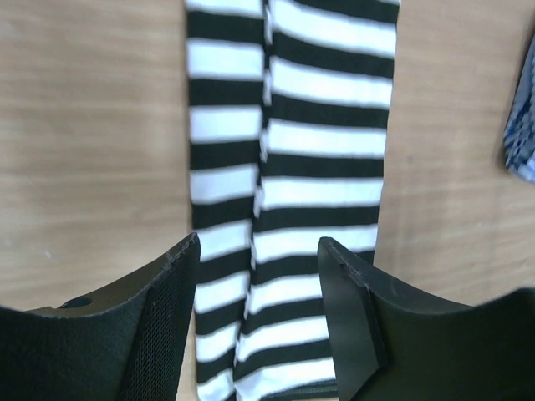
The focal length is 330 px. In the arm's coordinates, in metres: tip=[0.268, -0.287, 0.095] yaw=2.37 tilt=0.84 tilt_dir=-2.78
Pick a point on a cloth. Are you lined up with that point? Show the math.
Cloth: pixel (290, 75)
Going straight down, the gripper lands at: (213, 215)
Gap right in the picture: about 0.054 m
Gap up in the picture: about 0.093 m
Picture right, in the arm's axes = (cos(yaw), sin(yaw)) = (cos(2.37), sin(2.37)) = (-0.717, 0.697)
Picture up, in the arm's axes = (-sin(yaw), cos(yaw)) = (-0.697, -0.717)
Move = gap right * picture right + gap up * picture up = 0.054 * (-0.717, 0.697) + 0.093 * (-0.697, -0.717) = (-0.104, -0.029) m
Target = tip + move = (0.268, -0.287) + (-0.104, -0.029) = (0.164, -0.316) m
Length of the move = sqrt((-0.104)^2 + (-0.029)^2) = 0.108 m
Lined up (within 0.02 m)? 0.108 >= 0.02, so no
